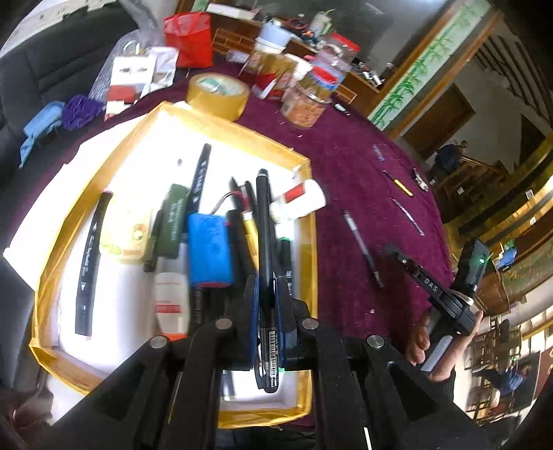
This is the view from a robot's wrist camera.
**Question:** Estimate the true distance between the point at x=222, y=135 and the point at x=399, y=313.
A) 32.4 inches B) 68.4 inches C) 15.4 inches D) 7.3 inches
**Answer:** C

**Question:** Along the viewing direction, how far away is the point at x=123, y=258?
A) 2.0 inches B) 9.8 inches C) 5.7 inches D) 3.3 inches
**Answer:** C

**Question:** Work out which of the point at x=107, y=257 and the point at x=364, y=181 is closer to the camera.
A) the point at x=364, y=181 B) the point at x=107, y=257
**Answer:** B

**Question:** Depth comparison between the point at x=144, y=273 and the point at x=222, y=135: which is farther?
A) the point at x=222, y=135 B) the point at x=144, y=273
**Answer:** A

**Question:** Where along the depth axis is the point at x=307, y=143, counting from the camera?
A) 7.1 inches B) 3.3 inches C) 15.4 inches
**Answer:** C

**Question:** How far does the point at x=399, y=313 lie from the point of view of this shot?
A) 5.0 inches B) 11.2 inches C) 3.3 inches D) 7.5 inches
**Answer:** B

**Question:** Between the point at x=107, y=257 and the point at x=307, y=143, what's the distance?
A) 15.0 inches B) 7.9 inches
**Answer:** A

